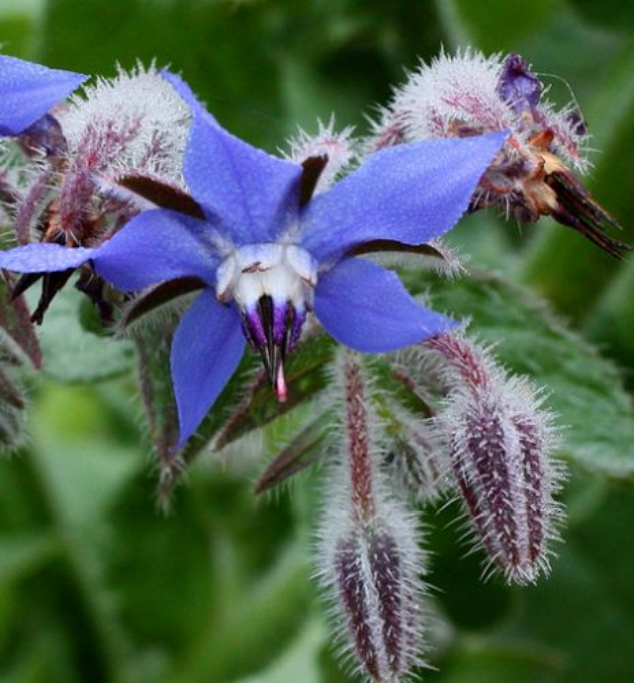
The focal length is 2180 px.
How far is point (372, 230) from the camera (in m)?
0.114
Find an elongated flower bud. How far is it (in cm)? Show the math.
Pixel: (370, 545)
Edges: (346, 351), (387, 679)
Span in the image = √((387 − 346)² + (679 − 351)²) = 331 px
True span ≈ 1.8 cm
Depth = focal length × true span ÷ span in the image = 2180 × 1.8 ÷ 331 = 11.9 cm
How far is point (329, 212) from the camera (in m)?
0.115
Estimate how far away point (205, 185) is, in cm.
11.2
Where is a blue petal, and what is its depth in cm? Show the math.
Pixel: (398, 196)
Edges: (302, 239), (504, 138)
Span in the image = √((504 − 302)² + (239 − 138)²) = 226 px
True span ≈ 1.2 cm
Depth = focal length × true span ÷ span in the image = 2180 × 1.2 ÷ 226 = 11.6 cm
